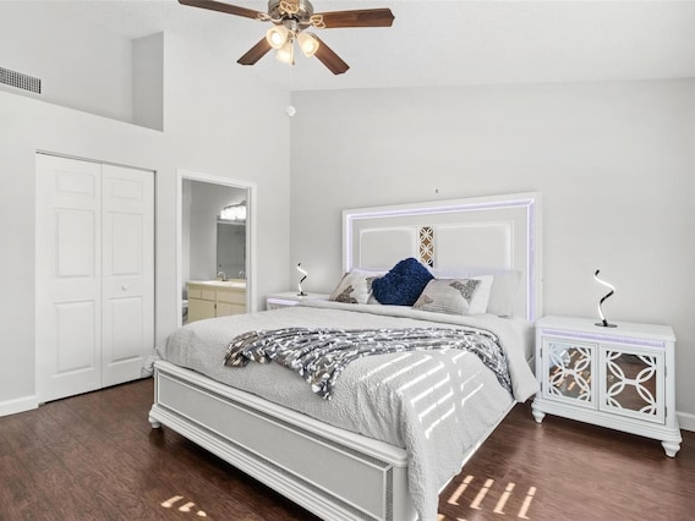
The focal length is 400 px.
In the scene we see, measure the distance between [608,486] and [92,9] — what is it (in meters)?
5.13

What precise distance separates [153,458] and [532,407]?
2.53 m

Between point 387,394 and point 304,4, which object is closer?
point 387,394

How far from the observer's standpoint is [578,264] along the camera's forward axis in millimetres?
3154

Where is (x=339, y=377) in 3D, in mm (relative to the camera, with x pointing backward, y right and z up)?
(-1742, -34, -504)

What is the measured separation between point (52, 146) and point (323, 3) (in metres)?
2.37

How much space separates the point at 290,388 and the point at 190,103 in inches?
133

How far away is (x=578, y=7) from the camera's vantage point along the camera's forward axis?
7.73 feet

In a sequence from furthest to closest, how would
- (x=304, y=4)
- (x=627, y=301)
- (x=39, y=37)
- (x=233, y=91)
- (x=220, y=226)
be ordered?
(x=220, y=226), (x=233, y=91), (x=39, y=37), (x=627, y=301), (x=304, y=4)

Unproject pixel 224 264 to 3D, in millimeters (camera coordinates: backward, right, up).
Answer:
(-6301, -1914, -67)

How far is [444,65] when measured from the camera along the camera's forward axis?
3.41 meters

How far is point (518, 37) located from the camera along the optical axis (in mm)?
2781

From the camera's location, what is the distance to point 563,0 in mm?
2328

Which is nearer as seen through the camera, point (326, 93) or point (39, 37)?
point (39, 37)

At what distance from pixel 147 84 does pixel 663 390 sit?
16.0 feet

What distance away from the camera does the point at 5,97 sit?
9.73 ft

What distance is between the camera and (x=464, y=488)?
204 cm

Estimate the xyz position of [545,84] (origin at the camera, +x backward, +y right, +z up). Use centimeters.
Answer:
(-329, 161, 143)

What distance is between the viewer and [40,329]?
10.5 ft

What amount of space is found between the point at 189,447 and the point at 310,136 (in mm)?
3654

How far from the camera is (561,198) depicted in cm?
322

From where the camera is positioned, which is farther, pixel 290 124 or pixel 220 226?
pixel 220 226

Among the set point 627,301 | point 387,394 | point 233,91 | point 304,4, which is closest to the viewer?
point 387,394
